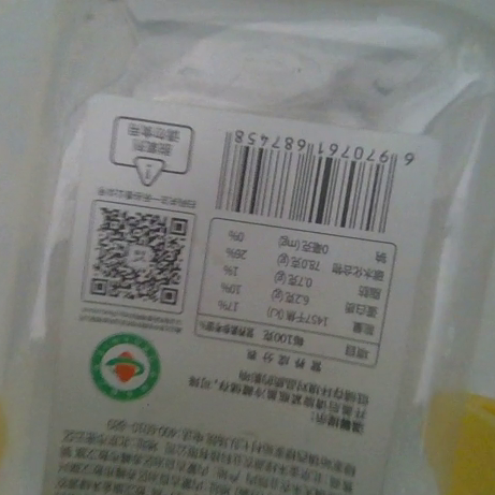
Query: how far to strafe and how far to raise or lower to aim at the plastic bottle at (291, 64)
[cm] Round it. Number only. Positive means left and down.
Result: [-2, -7]
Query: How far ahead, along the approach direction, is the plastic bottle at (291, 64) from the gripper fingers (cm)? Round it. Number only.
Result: 6
